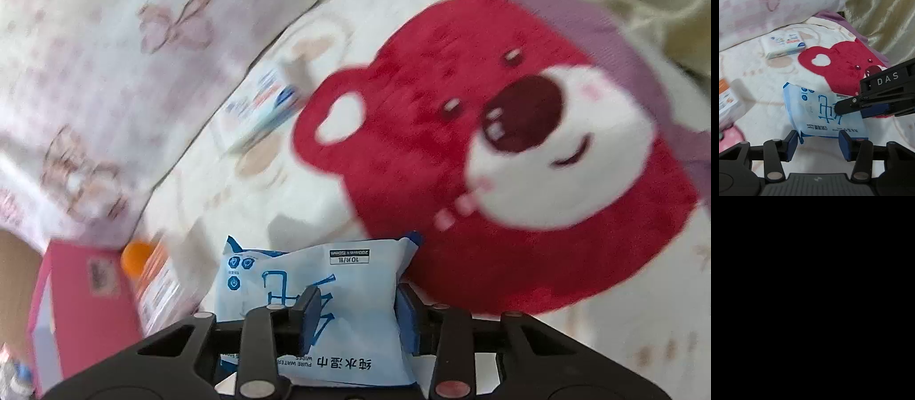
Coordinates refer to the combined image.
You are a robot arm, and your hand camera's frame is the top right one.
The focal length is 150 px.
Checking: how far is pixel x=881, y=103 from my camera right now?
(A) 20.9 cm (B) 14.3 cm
(B)
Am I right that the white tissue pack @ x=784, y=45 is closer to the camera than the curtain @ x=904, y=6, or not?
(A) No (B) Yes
(B)
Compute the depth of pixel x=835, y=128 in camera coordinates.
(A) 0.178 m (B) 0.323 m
(A)
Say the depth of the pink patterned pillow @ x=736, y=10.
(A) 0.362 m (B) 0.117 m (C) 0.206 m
(C)
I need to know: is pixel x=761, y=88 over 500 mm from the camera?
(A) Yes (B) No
(B)
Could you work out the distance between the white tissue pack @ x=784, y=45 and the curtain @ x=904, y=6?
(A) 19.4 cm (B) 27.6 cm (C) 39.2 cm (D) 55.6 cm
(D)
